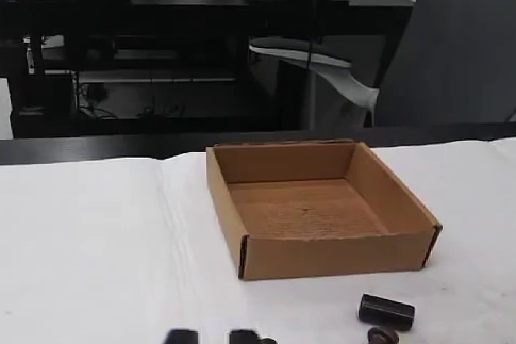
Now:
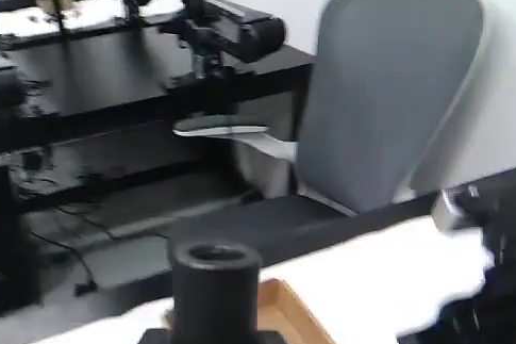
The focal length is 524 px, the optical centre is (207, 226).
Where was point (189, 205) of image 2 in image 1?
hidden
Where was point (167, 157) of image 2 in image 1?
[229, 108]
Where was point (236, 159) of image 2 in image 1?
[304, 121]
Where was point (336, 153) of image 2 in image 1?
[426, 97]
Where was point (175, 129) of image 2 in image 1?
[250, 44]
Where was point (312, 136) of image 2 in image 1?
[400, 79]
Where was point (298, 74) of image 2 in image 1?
[396, 15]
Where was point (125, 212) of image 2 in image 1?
hidden
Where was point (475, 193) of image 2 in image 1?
out of view
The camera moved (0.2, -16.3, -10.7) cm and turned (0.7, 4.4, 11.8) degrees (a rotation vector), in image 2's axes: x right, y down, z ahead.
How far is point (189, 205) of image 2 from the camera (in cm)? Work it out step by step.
In image 1: hidden, so can't triangulate
Depth by eye ≈ 224.1 cm
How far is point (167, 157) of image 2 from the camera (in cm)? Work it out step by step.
In image 1: (229, 108)
Lens distortion: small
With the camera's turn undone = (229, 108) rotated by (-0.7, -4.4, -11.8) degrees = (165, 117)
Disparity in y = 117 - 157 = -40 px
Pixels from centre = 117 - 226 = -109 px
Depth = (focal length × move down - pixels from centre × move ahead) / disparity = (524 × (-16.3) - (-109) × (-10.7)) / (-40) = (-8541.2 - 1166.3) / (-40) = -9707.5 / (-40) = 242.7 cm
